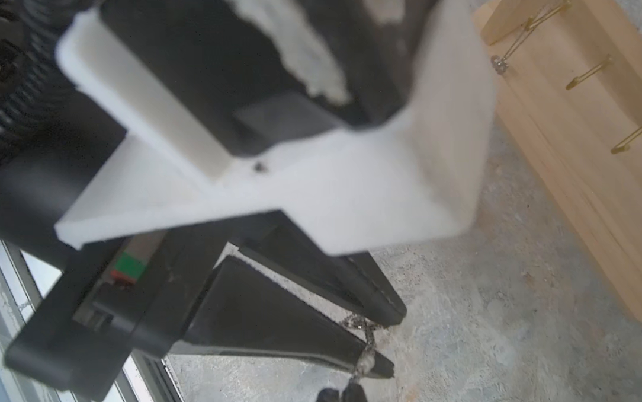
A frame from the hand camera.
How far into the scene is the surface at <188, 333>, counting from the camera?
about 4.1 inches
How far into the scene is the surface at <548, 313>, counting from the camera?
about 11.6 inches
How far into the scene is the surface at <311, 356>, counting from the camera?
about 5.3 inches
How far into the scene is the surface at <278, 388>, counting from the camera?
about 11.9 inches
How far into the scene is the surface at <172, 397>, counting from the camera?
about 12.2 inches
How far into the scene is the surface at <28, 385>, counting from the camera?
about 12.2 inches
